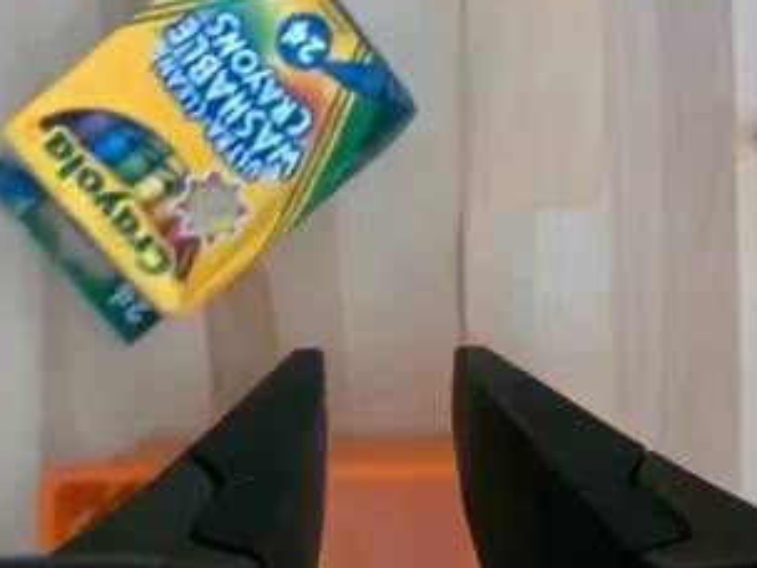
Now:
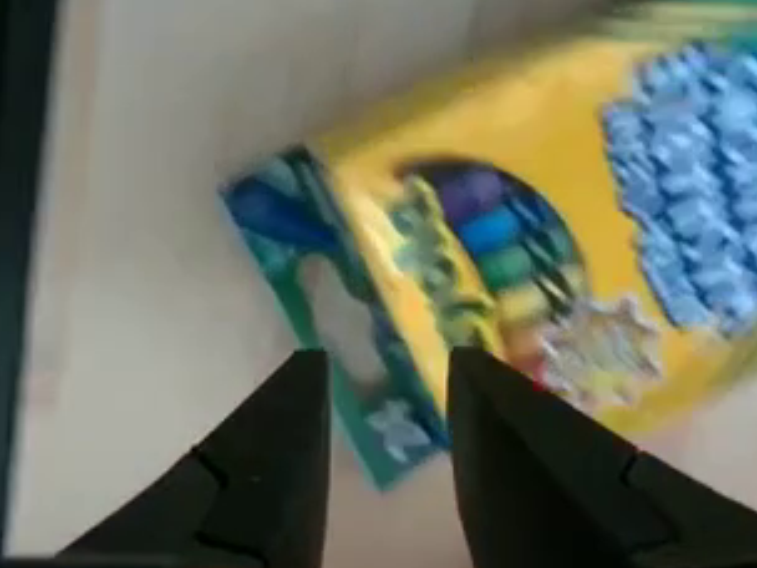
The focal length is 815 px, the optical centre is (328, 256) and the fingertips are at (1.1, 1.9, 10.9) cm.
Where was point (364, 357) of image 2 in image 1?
[94, 259]
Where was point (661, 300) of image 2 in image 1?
[234, 166]
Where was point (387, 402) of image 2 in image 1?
[119, 286]
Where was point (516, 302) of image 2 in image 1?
[145, 187]
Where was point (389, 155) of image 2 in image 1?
[33, 116]
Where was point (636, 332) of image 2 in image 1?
[228, 190]
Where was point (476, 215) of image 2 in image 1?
[101, 140]
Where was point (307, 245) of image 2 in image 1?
[38, 194]
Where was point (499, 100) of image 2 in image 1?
[87, 71]
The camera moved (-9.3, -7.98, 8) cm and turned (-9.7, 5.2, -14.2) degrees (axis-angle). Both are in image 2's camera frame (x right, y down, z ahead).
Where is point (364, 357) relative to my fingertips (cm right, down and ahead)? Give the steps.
Same point in image 1: (94, 259)
Lens distortion: small
Without the rotation = (94, 259) rotated by (9.7, -5.2, 14.2) degrees = (31, 49)
Shift in x = 31 - 364 = -333 px
Pixels from centre = 31 - 328 = -297 px
Depth = (focal length × move right - pixels from centre × move ahead) / shift = (815 × (-9.3) - (-297) × 8) / (-333) = (-7579.5 - (-2376)) / (-333) = -5203.5 / (-333) = 15.6 cm
Right of the camera = (x - centre x) × depth / focal length = (364 - 328) × 15.6 / 815 = 0.7 cm
Down from the camera = (y - centre y) × depth / focal length = (357 - 256) × 15.6 / 815 = 1.9 cm
From the fingertips = (right, down, depth) - fingertips = (0.7, 1.9, 15.6) - (1.1, 1.9, 10.9) = (-0.4, 0.0, 4.7) cm
Would closing now pinch that exact spot? no
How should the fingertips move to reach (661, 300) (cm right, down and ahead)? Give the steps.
Same point in image 1: (234, 166)
Lens distortion: small
Without the rotation = (234, 166) rotated by (9.7, -5.2, 14.2) degrees = (198, -10)
Shift in x = 198 - 661 = -463 px
Pixels from centre = 198 - 328 = -130 px
Depth = (focal length × move right - pixels from centre × move ahead) / shift = (815 × (-9.3) - (-130) × 8) / (-463) = (-7579.5 - (-1040)) / (-463) = -6539.5 / (-463) = 14.1 cm
Right of the camera = (x - centre x) × depth / focal length = (661 - 328) × 14.1 / 815 = 5.8 cm
Down from the camera = (y - centre y) × depth / focal length = (300 - 256) × 14.1 / 815 = 0.8 cm
From the fingertips = (right, down, depth) - fingertips = (5.8, 0.8, 14.1) - (1.1, 1.9, 10.9) = (4.7, -1.1, 3.2) cm
Would closing now pinch that exact spot? no
